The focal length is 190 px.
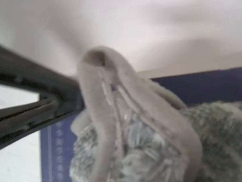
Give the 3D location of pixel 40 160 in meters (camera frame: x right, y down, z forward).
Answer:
(-0.053, 0.044, 0.132)

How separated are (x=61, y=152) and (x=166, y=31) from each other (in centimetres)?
9.2

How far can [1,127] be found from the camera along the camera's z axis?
0.359ft

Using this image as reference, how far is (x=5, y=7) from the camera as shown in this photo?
6.35 inches

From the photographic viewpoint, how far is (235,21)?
7.9 cm

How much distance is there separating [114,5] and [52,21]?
1.87 inches

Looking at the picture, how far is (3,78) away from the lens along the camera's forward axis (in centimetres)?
9.8

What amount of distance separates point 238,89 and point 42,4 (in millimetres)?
128

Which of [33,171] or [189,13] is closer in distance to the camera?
[189,13]

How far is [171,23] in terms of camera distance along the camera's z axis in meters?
0.09

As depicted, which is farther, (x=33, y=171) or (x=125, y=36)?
(x=33, y=171)

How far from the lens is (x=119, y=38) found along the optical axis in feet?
0.35

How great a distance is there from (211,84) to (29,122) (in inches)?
3.86

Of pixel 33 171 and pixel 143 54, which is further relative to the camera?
pixel 33 171

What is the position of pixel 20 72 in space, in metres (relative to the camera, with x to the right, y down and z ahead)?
(-0.049, -0.008, 0.101)

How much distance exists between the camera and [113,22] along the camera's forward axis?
4.27 inches

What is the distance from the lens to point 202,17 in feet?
0.28

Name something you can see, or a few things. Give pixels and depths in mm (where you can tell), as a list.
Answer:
- blue cover (56, 175): 125 mm
- cloth (189, 163)
